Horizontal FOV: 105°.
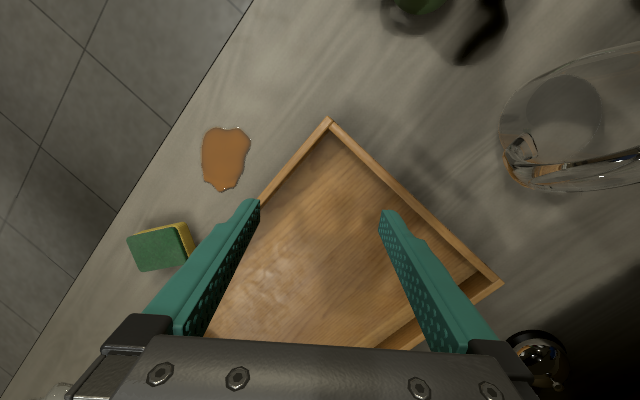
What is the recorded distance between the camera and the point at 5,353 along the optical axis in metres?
1.79

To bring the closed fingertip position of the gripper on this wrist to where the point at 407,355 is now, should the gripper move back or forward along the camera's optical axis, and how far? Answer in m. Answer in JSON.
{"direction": "back", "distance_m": 0.111}

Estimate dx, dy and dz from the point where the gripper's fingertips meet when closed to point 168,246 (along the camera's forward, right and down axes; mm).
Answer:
(224, -241, 63)

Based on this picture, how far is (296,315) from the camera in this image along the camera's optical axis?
1.361 feet

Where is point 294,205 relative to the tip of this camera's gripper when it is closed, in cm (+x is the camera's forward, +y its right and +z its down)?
(20.0, -3.8, -0.2)

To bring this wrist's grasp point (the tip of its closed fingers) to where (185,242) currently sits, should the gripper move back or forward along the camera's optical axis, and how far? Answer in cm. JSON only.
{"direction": "forward", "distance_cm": 23.2}

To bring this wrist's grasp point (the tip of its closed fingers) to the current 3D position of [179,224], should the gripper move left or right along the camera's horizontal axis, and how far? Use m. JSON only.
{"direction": "left", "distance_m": 0.228}

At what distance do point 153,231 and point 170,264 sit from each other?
0.06m

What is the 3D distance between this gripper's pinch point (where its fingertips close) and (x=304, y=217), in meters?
0.20

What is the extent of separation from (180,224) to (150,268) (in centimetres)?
9.1

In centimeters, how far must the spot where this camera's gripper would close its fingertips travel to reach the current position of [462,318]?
10.2

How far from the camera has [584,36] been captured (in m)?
0.28

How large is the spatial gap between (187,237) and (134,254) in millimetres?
91

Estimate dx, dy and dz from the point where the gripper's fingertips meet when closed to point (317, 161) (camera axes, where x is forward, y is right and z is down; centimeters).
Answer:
(17.9, -0.4, -6.5)

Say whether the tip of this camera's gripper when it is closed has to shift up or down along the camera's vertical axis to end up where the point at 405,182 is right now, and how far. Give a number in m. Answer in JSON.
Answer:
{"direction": "up", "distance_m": 0.035}

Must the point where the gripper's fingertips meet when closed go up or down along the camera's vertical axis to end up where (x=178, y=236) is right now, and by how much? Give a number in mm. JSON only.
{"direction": "down", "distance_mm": 47}

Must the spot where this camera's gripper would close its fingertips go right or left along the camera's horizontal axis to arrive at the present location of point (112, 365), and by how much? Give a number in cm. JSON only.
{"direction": "left", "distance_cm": 4.9}

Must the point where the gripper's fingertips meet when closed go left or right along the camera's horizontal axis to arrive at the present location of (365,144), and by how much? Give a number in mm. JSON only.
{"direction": "right", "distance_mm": 63}

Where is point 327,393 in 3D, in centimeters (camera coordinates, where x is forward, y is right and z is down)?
(4.8, 0.1, 3.8)

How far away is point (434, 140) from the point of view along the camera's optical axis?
32.7 centimetres
